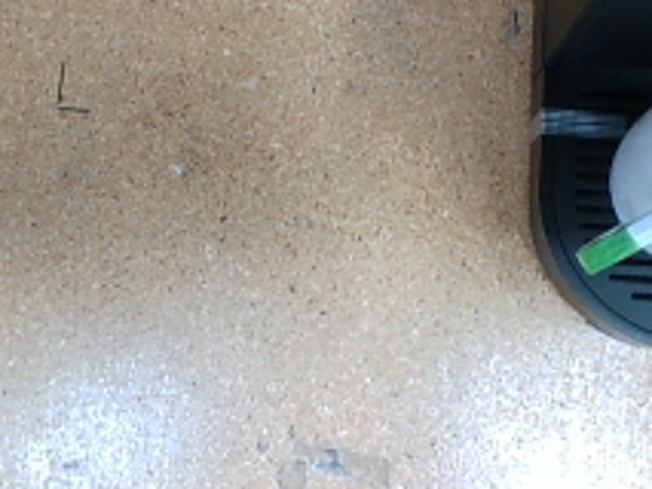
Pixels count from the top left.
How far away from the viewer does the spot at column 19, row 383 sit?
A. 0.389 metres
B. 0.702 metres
A
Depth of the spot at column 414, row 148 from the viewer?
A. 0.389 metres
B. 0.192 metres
A
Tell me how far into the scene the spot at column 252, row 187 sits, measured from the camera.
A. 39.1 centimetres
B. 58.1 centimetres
A
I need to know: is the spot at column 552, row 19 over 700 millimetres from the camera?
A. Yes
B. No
B
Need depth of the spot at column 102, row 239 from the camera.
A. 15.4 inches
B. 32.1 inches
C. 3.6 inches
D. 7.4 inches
A
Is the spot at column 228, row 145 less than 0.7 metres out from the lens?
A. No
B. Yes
B
